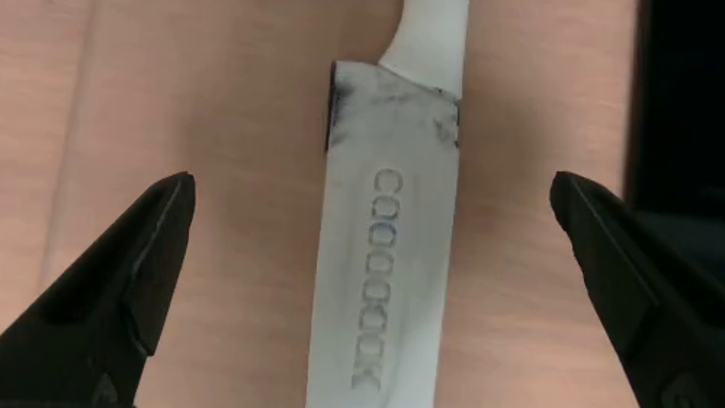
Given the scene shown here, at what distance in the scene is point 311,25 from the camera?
17.3cm

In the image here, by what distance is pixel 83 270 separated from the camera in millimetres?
82

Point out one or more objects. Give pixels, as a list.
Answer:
- white knife (390, 269)

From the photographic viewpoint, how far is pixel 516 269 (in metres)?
0.176

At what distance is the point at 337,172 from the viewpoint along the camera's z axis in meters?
0.148

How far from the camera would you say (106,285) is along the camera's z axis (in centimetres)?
8.4

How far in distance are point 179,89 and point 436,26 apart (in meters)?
0.094

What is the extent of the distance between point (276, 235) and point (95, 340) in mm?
98

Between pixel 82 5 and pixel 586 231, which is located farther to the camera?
pixel 82 5

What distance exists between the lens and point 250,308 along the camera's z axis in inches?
6.65

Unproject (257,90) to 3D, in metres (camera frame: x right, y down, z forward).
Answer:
(-0.038, -0.042, 0.172)

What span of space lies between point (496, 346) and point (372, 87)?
3.99 inches

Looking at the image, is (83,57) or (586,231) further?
(83,57)

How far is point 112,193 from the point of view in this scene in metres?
0.167

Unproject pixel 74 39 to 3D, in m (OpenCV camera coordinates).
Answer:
(-0.104, -0.060, 0.166)

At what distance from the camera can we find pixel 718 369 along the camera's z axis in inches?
2.89

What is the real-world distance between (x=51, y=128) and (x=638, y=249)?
0.607 ft
